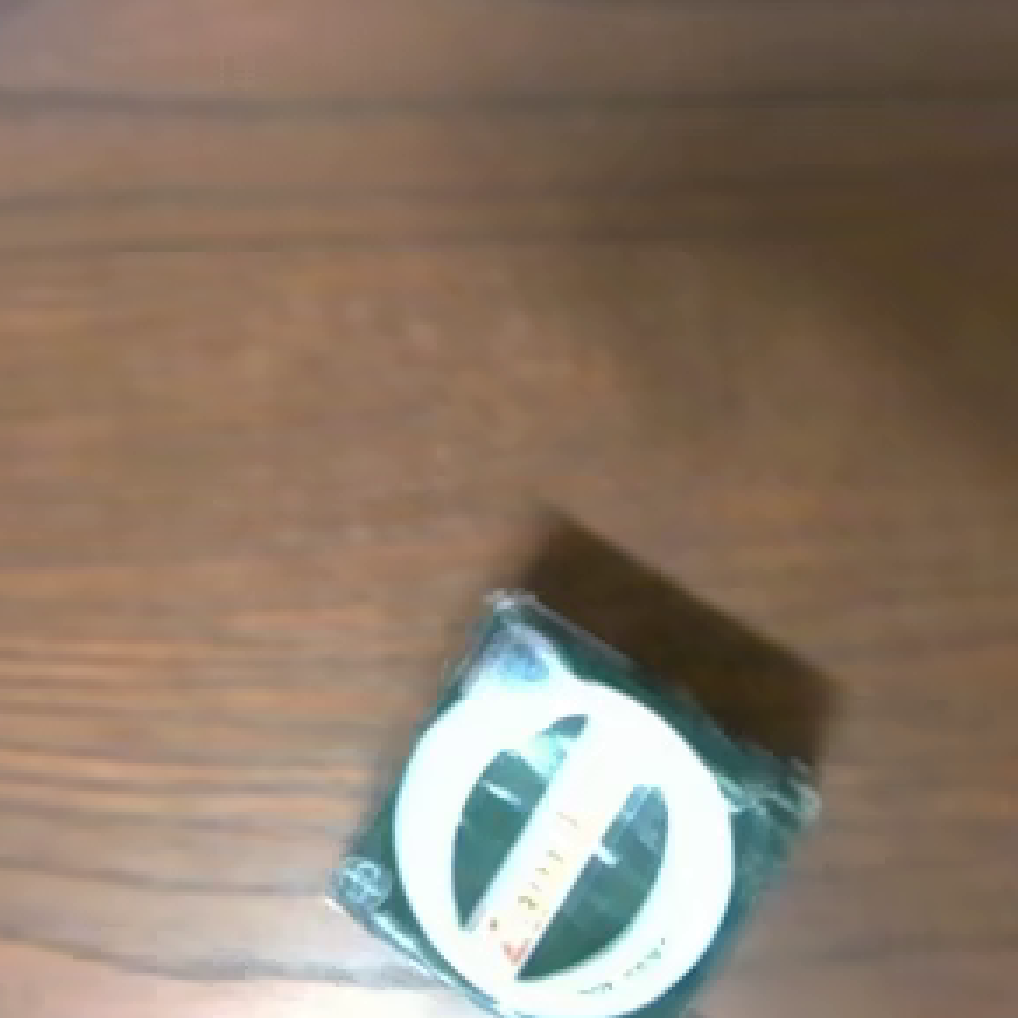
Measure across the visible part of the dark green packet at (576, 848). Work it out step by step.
True size ≈ 6.0 cm
Endpoints: (415, 749), (728, 942)
Size in the image = √((728 - 415)² + (942 - 749)²) = 368 px
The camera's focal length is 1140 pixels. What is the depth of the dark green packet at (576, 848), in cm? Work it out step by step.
Distance from the camera = focal length · true size / size in the image = 1140 · 6.0 / 368 = 18.6 cm
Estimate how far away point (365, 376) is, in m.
0.23
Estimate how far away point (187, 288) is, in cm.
24.5
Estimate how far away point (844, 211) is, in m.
0.22
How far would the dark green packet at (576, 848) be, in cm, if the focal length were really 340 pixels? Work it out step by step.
Distance from the camera = focal length · true size / size in the image = 340 · 6.0 / 368 = 5.5 cm
